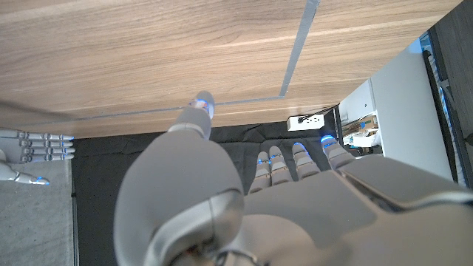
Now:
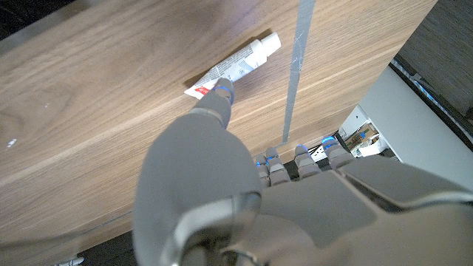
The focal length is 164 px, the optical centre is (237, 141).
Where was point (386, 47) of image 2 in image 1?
[422, 13]
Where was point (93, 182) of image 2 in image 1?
[81, 62]
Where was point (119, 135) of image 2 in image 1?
[107, 10]
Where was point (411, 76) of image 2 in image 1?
[439, 81]
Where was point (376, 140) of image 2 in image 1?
[373, 133]
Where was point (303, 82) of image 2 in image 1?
[317, 23]
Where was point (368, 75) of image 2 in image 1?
[389, 46]
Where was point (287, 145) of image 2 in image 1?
[284, 101]
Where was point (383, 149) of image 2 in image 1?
[374, 144]
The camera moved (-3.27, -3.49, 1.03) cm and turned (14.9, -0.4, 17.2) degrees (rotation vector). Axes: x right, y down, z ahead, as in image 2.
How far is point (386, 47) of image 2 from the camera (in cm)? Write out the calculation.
Same point in image 1: (422, 13)
Lens distortion: small, but non-square pixels can throw off triangulation
Depth ≈ 28.9 cm
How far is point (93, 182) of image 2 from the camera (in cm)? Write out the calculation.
Same point in image 1: (81, 62)
Lens distortion: small, but non-square pixels can throw off triangulation
Depth ≈ 32.7 cm
